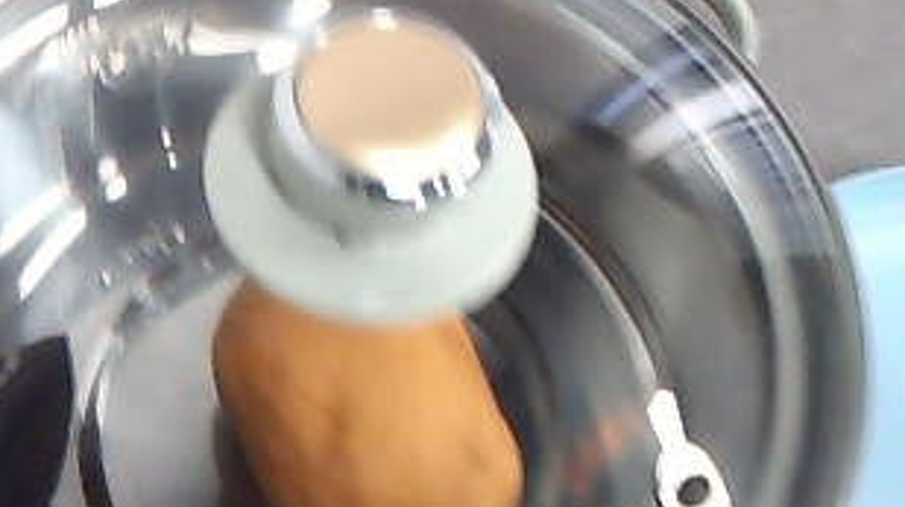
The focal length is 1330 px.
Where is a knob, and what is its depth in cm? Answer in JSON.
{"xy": [373, 165], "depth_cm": 25.8}
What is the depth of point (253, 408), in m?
0.331
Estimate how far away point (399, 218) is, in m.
0.265
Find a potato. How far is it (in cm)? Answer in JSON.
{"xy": [367, 435], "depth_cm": 31.6}
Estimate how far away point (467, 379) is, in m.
0.335
